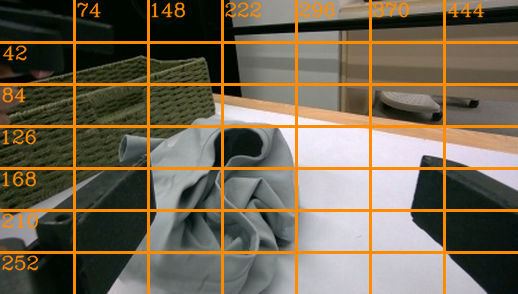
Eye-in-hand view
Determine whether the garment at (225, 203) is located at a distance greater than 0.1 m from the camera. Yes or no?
yes
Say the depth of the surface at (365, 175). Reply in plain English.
Around 0.324 m.
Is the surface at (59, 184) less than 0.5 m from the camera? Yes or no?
yes
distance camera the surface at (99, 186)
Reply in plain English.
It's 0.070 m away.
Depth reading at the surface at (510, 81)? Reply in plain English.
It's about 1.057 m away.
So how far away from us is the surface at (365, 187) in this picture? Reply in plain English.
0.305 m.
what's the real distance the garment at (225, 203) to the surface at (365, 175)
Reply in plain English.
Straight line: 0.196 m.
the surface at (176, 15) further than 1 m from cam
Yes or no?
yes
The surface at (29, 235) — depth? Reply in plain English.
0.312 m, roughly.
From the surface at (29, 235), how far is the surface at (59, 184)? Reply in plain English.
approx 0.088 m
